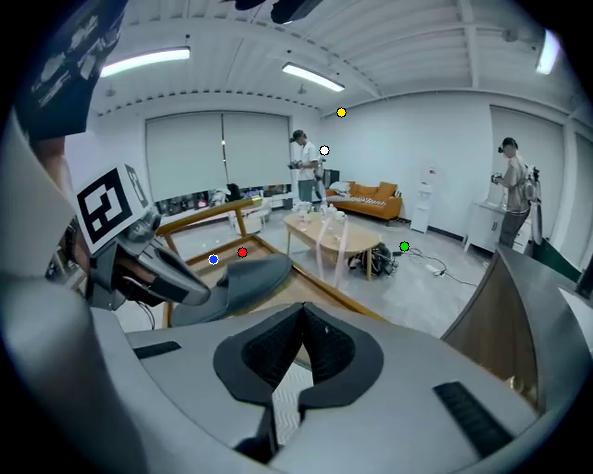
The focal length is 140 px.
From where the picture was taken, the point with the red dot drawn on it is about 40 cm away.
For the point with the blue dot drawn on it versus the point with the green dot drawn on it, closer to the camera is the point with the blue dot drawn on it.
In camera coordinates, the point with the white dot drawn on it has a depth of 373 cm.
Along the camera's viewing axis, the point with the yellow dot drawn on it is 287 cm out.
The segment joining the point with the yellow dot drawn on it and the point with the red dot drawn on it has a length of 424 cm.
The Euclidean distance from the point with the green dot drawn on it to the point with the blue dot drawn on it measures 212 cm.
